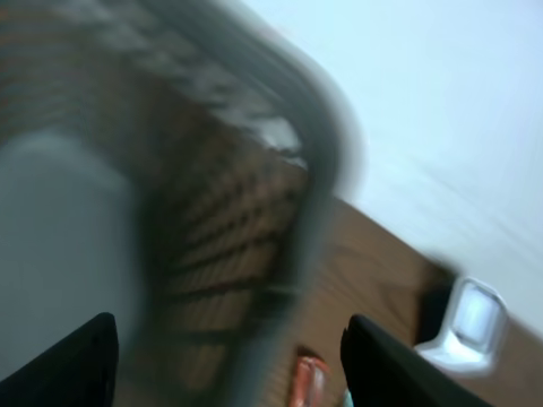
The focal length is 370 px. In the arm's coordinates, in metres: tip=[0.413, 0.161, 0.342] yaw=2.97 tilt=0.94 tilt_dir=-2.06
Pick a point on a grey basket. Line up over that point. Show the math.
Grey basket: at (101, 153)
Going straight down, the gripper lands at: (98, 355)
Offset right in the image ≈ -0.030 m
Offset up in the image ≈ 0.209 m
Image right, in the arm's axes = (cos(yaw), sin(yaw)) = (cos(2.97), sin(2.97)) = (-0.985, 0.171)
Image up, in the arm's axes = (-sin(yaw), cos(yaw)) = (-0.171, -0.985)
Move = offset right × image right + offset up × image up = -0.030 × (-0.985, 0.171) + 0.209 × (-0.171, -0.985) = (-0.006, -0.211) m
Goal = tip + move = (0.413, 0.161) + (-0.006, -0.211) = (0.407, -0.050) m
Distance to move = √((-0.006)² + (-0.211)²) = 0.211 m
Lined up before moving (within 0.02 m)? 0.211 ≥ 0.02, so no
